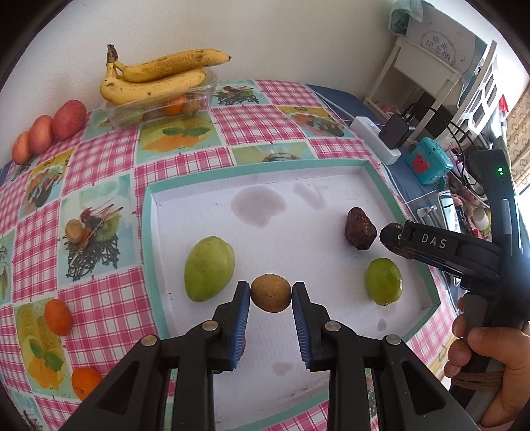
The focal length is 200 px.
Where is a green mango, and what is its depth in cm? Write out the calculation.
Position in the image: (208, 268)
Endpoints: (186, 259), (229, 281)
Size in the image = sqrt((229 - 186)**2 + (281 - 259)**2) = 48 px
True size ~ 3.7 cm
Distance from the camera = focal length * true size / size in the image = 200 * 3.7 / 48 = 15.4 cm
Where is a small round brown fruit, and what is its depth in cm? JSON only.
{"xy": [271, 293], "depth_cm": 12.1}
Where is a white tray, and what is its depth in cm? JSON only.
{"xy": [302, 244], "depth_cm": 20.7}
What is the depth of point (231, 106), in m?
0.305
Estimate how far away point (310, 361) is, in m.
0.061
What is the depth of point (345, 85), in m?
0.459
